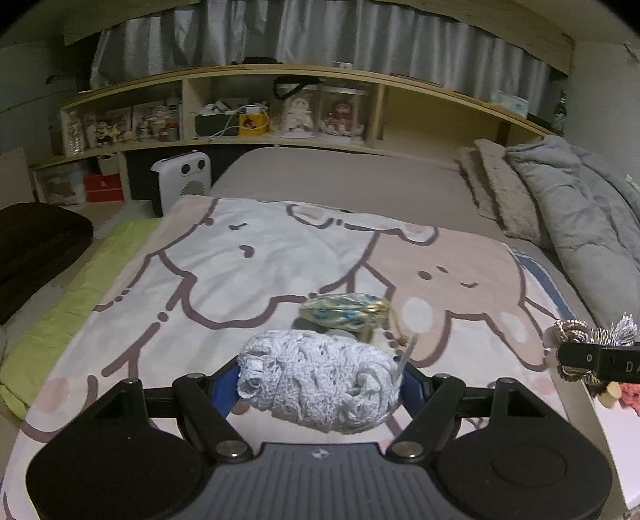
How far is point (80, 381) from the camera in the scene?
21.7cm

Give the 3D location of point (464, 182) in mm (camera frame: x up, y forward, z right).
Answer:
(389, 915, 511)

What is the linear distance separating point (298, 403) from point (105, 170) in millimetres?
1432

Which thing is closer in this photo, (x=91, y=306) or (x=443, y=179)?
(x=91, y=306)

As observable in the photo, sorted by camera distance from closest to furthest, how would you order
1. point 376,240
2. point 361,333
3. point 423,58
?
point 361,333 → point 376,240 → point 423,58

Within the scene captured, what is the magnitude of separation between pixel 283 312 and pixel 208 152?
926mm

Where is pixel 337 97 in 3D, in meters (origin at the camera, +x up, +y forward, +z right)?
(0.722, 0.937, 0.065)

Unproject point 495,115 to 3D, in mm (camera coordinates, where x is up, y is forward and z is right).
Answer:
(664, 832, 658)

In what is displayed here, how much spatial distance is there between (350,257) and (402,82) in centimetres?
77.1

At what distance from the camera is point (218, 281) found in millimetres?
381

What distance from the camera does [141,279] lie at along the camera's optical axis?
0.358 m

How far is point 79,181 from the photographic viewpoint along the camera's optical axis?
1035 millimetres

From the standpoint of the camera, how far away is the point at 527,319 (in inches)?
15.64

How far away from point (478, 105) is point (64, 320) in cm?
137.2

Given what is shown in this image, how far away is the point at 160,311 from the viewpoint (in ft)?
1.052

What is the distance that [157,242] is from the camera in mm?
432

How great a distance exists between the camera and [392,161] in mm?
940

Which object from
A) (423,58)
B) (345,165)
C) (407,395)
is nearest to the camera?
(407,395)

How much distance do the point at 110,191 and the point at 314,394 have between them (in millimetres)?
1446

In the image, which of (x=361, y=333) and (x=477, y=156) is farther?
(x=477, y=156)

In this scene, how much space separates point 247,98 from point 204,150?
311 mm

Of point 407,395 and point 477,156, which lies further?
point 477,156

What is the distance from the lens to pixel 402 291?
1.363 ft
